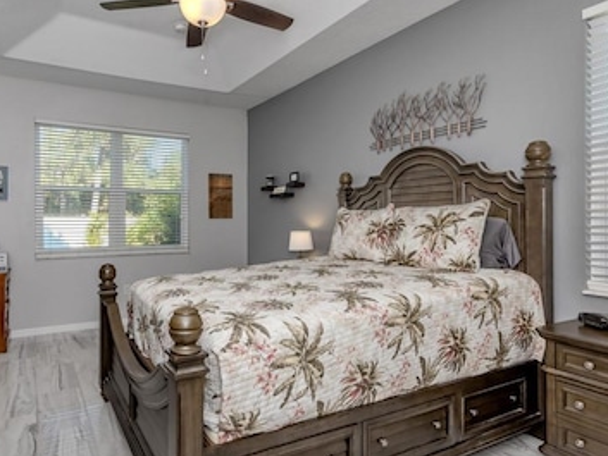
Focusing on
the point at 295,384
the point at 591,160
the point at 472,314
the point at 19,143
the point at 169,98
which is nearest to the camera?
the point at 295,384

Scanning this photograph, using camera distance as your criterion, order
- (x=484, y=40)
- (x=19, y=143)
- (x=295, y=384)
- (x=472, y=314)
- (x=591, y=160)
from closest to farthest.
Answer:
(x=295, y=384) → (x=472, y=314) → (x=591, y=160) → (x=484, y=40) → (x=19, y=143)

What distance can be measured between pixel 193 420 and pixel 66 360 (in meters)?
2.83

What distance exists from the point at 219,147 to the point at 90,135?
5.42 feet

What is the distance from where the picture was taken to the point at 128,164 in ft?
16.4

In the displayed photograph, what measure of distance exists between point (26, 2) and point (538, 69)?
3.64m

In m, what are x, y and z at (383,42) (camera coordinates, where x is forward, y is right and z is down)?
(4.13, 0.64, -1.63)

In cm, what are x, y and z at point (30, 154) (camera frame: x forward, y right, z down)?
(431, -292, -79)

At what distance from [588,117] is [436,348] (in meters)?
1.69

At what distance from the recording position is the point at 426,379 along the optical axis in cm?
218

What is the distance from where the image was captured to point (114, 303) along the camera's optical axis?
2.62m

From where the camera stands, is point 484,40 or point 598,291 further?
point 484,40

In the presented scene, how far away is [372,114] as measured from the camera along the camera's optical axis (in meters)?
4.25

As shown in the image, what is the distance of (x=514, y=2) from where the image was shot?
3235 millimetres

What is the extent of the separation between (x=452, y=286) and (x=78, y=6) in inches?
147

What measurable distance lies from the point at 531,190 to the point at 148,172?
3911 mm

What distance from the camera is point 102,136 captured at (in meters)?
4.81

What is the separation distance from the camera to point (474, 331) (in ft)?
7.89

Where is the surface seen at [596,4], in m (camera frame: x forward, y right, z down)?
(2.86, 1.58, -1.25)

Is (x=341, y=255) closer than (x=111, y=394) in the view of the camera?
No

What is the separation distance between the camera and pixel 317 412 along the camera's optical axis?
5.86ft

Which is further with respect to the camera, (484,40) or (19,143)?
(19,143)

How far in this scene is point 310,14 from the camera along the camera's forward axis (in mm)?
3744
